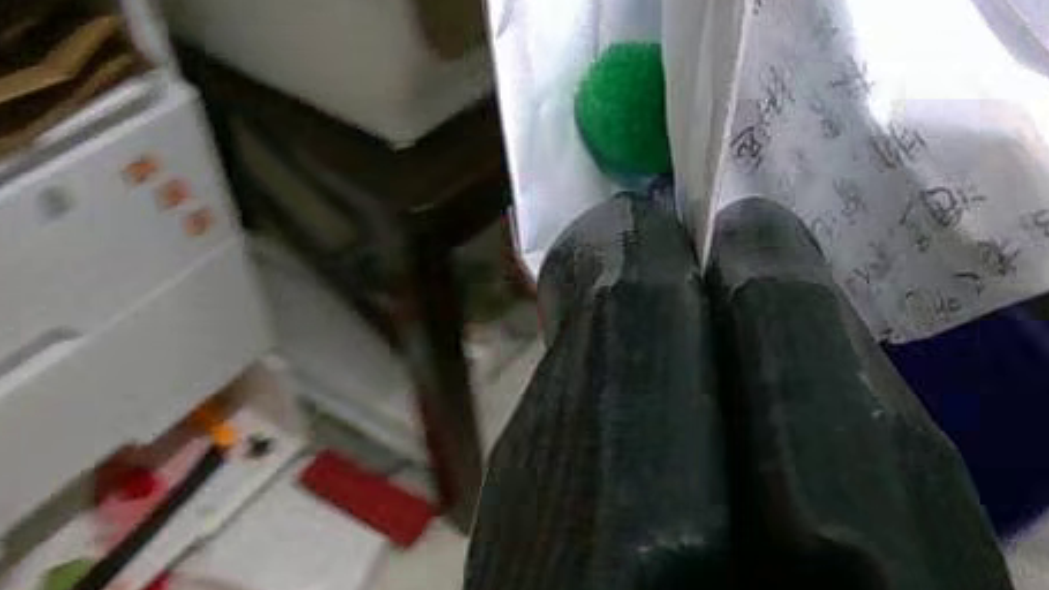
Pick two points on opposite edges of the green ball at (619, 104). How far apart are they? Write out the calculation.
Physical span ≈ 1.7 cm
Edge pixels: (614, 45), (626, 174)
Span in the image = √((626 - 614)² + (174 - 45)²) = 130 px
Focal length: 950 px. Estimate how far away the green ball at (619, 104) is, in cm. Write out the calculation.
Depth = focal length × physical span / span in the image = 950 × 1.7 / 130 = 12.4 cm
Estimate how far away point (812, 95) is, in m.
0.108
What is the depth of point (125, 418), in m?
0.794
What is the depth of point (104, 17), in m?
0.630
